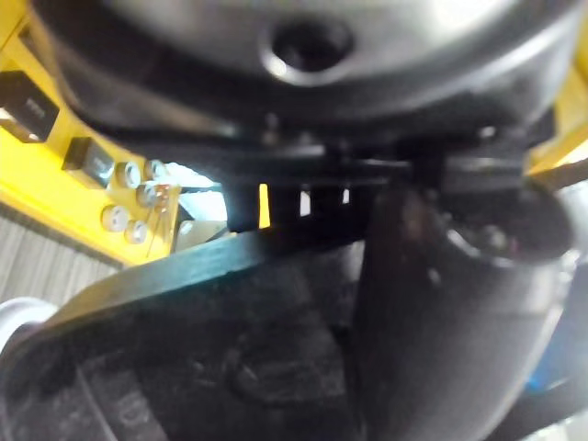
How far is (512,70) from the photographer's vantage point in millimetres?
46

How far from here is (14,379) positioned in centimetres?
7.4

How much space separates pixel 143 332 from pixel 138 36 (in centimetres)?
7.2

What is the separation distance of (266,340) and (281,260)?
0.085 feet

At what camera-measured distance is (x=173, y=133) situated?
6.1 centimetres

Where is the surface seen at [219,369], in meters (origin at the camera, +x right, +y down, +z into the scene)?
(-0.027, 0.041, 0.085)

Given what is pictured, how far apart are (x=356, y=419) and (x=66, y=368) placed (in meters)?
0.08

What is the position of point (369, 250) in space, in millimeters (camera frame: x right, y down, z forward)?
(15, 3, 65)

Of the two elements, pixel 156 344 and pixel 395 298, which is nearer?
pixel 395 298

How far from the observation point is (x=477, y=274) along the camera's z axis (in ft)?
0.14

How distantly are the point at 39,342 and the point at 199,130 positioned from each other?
7.4cm

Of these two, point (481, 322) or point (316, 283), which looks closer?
point (481, 322)

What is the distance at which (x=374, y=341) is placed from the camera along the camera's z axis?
65 millimetres

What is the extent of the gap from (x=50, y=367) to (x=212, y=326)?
0.148 ft

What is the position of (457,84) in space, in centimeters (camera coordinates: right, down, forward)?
(2.5, -2.6, 4.6)

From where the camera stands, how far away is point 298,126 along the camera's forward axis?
0.188 ft

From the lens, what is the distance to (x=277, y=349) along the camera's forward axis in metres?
0.09

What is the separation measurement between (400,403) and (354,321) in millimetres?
21

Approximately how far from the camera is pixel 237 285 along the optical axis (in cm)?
8.0

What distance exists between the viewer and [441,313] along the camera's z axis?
0.05 meters
